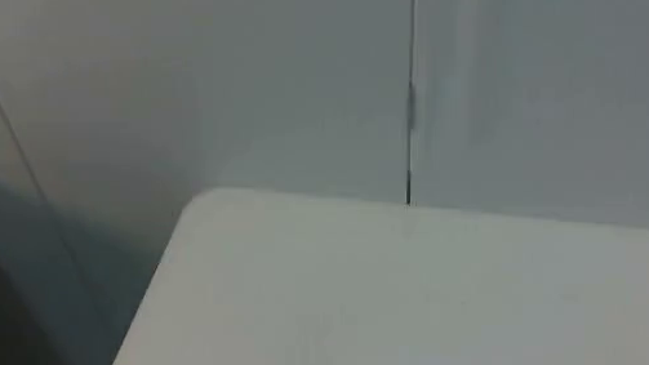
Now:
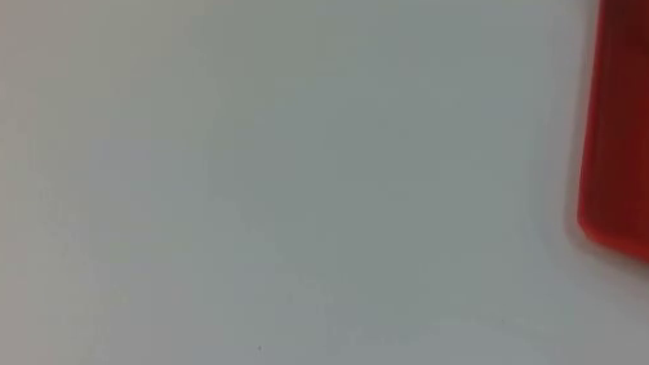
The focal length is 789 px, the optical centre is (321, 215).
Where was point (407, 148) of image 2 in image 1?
out of view
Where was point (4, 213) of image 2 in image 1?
out of view
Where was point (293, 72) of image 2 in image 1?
out of view
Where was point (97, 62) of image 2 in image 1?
[272, 363]
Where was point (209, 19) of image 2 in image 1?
[386, 327]
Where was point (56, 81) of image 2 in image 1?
out of view
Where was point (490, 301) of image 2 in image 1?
out of view
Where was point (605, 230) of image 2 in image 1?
out of view
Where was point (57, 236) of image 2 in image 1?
out of view
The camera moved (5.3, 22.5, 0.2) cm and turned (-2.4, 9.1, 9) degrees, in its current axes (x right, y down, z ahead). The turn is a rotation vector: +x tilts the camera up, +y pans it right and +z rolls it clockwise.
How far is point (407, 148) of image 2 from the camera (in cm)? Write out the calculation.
In image 1: out of view, so can't triangulate
Depth ≈ 54.6 cm
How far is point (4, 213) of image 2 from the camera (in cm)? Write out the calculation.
In image 1: out of view, so can't triangulate
Depth ≈ 52.7 cm
